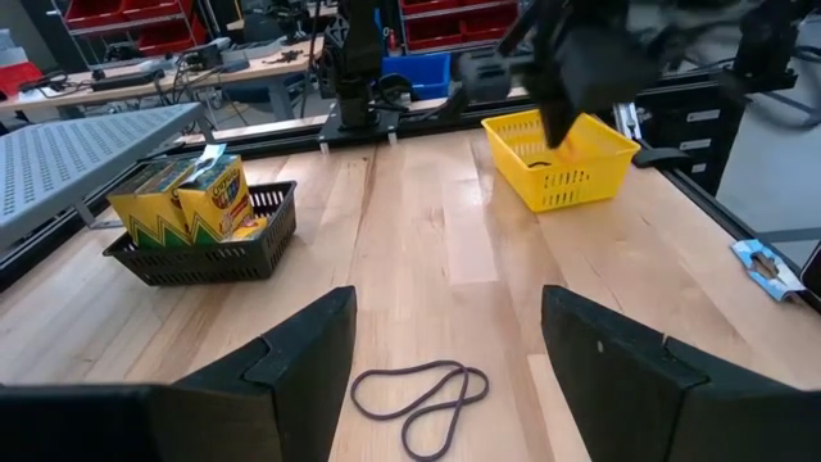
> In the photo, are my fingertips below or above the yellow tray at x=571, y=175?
Below.
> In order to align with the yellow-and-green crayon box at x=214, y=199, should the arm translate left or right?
left
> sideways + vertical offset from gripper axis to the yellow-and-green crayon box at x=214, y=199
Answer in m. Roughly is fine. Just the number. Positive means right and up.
[-0.18, -0.04]
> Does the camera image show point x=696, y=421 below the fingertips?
Yes.
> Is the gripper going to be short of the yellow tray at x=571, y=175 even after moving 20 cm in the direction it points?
Yes.
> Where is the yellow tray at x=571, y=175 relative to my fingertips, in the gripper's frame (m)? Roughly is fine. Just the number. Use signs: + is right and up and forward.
[0.14, -0.03, 0.30]
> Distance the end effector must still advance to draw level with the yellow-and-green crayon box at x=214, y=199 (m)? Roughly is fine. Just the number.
0.25
